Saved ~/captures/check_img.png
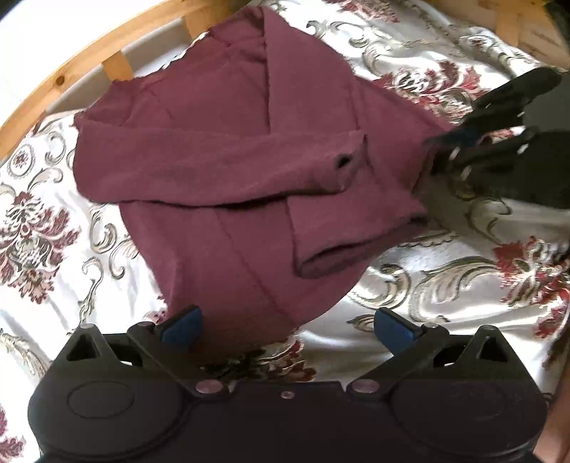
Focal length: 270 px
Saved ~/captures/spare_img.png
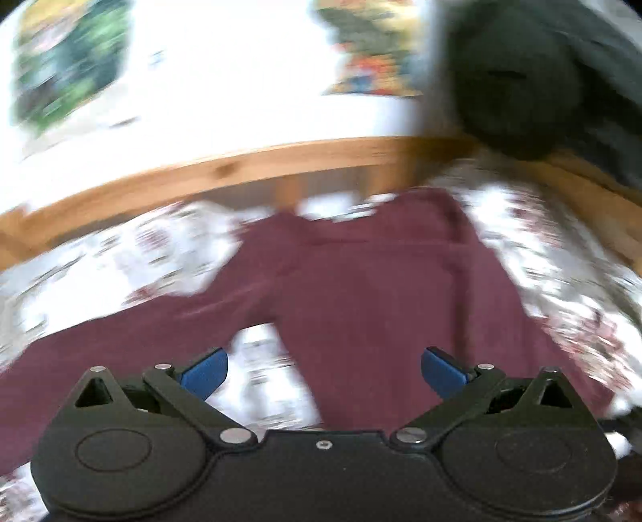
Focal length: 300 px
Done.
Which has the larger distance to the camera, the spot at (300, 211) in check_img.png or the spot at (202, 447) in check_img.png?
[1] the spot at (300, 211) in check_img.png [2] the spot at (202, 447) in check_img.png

1

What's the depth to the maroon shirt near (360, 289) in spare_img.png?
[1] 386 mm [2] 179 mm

1

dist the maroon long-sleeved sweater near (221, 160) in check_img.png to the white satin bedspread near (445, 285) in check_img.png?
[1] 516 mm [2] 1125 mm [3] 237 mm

3

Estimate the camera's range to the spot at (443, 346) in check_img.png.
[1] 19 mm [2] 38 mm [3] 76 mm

3

